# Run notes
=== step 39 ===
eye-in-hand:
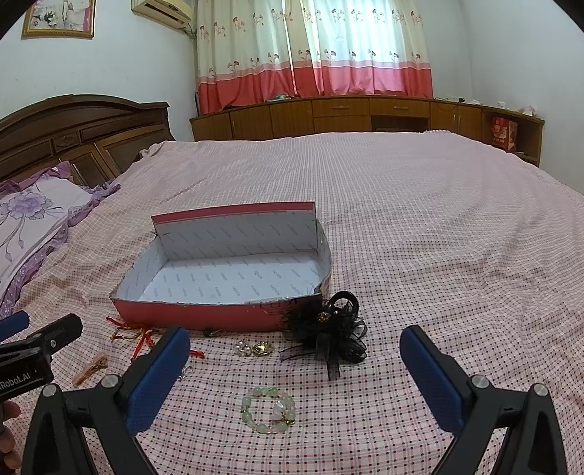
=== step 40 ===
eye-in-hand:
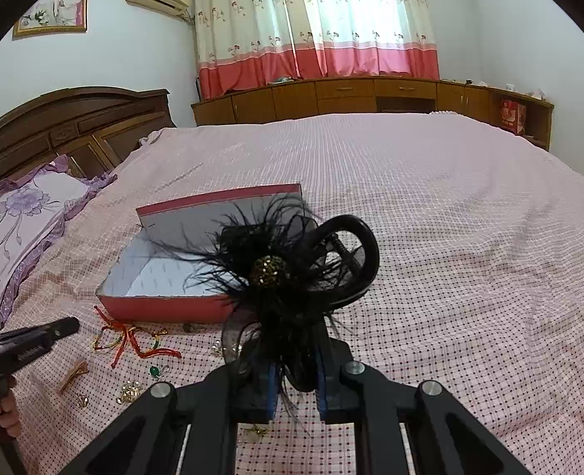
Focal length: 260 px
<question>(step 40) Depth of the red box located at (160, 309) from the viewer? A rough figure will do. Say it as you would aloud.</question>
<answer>Twenty-four centimetres.</answer>
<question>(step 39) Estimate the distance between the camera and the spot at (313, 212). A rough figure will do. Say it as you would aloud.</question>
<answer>Thirty-seven centimetres.</answer>
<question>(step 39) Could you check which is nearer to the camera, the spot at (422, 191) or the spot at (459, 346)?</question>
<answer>The spot at (459, 346).</answer>
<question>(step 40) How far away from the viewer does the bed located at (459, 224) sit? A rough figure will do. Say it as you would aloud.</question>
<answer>Thirty-one centimetres.</answer>
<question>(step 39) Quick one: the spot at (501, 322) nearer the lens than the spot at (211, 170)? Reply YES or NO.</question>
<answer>YES.</answer>
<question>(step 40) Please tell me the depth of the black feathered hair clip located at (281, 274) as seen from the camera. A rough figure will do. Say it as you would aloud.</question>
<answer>Eleven centimetres.</answer>
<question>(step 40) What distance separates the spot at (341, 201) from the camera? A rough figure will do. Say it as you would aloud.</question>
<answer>Forty-three centimetres.</answer>
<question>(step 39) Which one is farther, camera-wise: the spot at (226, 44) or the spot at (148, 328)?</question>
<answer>The spot at (226, 44).</answer>
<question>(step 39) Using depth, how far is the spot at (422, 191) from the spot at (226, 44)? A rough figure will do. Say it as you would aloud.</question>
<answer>Two hundred forty-seven centimetres.</answer>
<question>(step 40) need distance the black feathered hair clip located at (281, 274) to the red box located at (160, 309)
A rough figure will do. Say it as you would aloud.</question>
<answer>Twenty centimetres.</answer>
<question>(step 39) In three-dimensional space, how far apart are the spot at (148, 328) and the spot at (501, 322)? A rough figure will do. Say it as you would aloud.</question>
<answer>Forty-two centimetres.</answer>
